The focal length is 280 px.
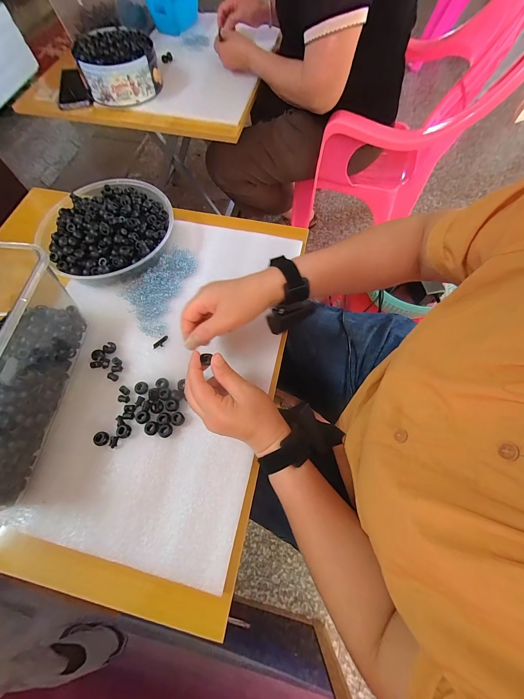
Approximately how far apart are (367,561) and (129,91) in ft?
3.203

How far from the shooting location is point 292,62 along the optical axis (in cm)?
59.0

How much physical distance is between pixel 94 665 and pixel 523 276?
0.680 meters

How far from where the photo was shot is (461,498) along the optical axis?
193 mm

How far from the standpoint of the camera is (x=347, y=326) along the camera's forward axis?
48.9cm

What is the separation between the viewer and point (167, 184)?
3.973ft

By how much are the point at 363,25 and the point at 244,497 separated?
0.821m

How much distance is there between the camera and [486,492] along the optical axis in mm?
194

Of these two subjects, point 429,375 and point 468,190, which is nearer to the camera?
point 429,375

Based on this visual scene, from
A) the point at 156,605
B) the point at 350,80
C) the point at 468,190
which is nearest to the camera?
the point at 156,605

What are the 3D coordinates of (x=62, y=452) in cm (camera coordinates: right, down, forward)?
(-26.1, 13.5, 36.2)

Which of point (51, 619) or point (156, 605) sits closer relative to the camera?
point (156, 605)

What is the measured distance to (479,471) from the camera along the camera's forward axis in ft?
0.669

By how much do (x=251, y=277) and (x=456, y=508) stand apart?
0.295 m

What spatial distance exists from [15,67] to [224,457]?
7.093 ft

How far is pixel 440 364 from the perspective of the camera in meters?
0.248

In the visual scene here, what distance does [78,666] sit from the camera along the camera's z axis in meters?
0.372

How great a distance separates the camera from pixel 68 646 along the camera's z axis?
1.308 ft

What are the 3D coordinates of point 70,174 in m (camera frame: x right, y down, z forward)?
(-0.874, -0.799, 1.259)

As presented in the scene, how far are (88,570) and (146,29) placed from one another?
1.242 meters

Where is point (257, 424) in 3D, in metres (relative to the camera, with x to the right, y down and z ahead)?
(-0.005, 0.085, 0.313)

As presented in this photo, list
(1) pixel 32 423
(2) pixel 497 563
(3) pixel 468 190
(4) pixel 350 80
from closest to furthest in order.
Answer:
1. (2) pixel 497 563
2. (1) pixel 32 423
3. (4) pixel 350 80
4. (3) pixel 468 190

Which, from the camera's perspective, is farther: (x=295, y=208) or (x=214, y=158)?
(x=295, y=208)
